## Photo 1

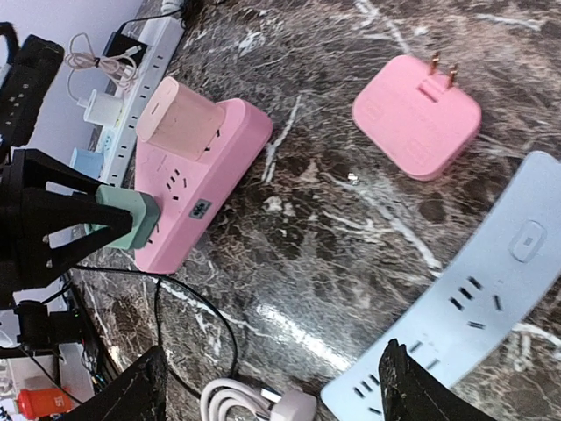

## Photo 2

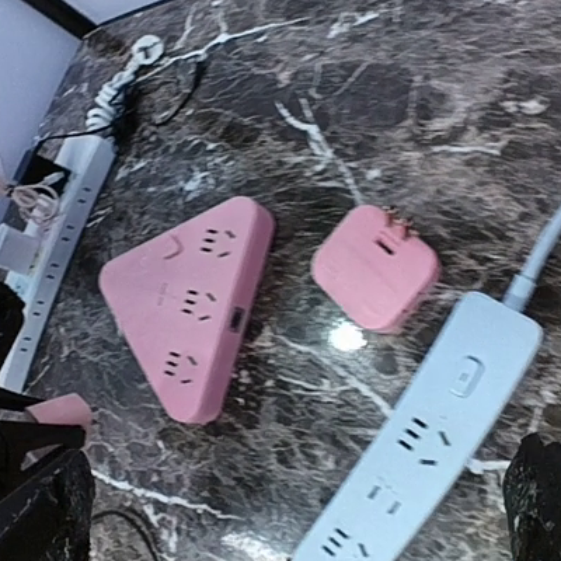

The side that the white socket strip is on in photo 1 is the right.
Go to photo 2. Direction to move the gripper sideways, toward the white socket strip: right.
